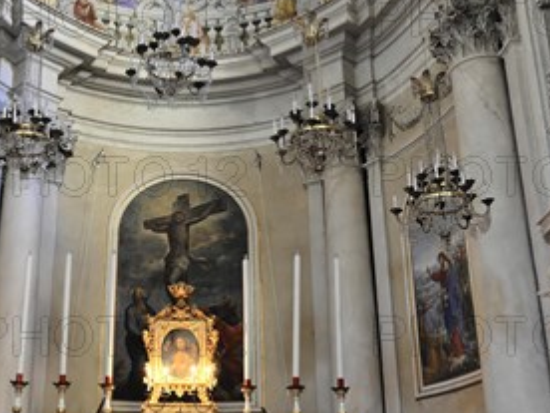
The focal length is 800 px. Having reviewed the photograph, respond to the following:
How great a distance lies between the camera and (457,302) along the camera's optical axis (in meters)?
9.93

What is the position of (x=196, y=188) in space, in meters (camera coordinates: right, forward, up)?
(-1.30, 13.18, 0.29)

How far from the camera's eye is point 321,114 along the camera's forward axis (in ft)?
29.8

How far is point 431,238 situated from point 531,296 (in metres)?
2.38

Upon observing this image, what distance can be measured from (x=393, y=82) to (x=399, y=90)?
210 mm

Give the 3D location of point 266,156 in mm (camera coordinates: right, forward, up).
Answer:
(-163, 13366, 817)

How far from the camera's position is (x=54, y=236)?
472 inches

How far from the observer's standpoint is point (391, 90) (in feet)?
39.9

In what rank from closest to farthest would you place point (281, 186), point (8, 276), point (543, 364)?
point (543, 364) → point (8, 276) → point (281, 186)

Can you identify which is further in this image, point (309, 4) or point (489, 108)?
point (309, 4)

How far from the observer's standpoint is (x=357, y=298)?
11.3 m

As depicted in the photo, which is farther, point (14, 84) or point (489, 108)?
point (14, 84)

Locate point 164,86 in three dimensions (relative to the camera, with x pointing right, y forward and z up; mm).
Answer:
(-1301, 9409, 1404)

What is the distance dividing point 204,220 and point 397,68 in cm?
375

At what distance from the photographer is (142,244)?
498 inches

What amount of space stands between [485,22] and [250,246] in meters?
5.12

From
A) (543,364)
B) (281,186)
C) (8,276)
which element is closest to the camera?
(543,364)

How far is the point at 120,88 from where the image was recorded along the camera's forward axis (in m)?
13.4

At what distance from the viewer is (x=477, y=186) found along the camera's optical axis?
8.92m

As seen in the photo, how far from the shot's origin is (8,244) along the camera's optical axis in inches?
432

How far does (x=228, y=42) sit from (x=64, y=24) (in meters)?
2.92

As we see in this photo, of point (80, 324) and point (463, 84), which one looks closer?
point (463, 84)

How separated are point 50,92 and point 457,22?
615 centimetres
